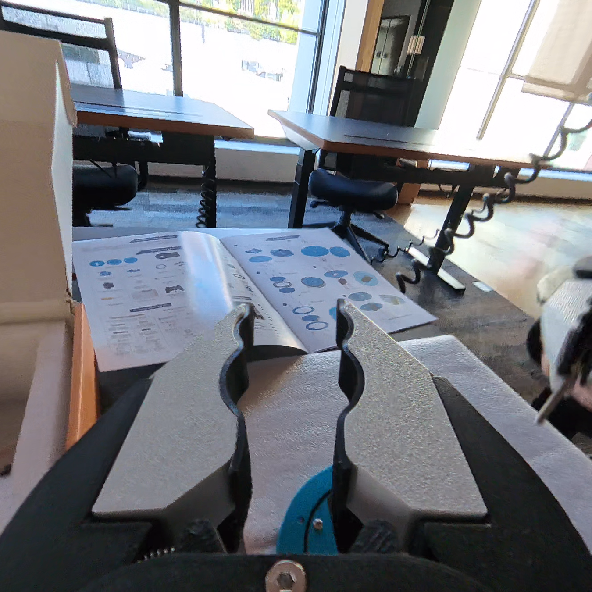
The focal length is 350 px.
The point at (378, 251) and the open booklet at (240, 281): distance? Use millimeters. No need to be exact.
2196 mm
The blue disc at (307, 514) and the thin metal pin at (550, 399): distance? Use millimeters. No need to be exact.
152 mm
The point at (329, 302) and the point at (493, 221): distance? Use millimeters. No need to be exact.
3811 mm
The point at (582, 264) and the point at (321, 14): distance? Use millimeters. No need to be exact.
3714 mm
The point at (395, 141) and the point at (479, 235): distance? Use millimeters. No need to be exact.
2085 mm
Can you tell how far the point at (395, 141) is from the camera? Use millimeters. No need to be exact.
1553 mm
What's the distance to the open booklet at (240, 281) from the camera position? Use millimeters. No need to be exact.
454 mm
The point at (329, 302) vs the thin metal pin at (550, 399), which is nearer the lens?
The thin metal pin at (550, 399)
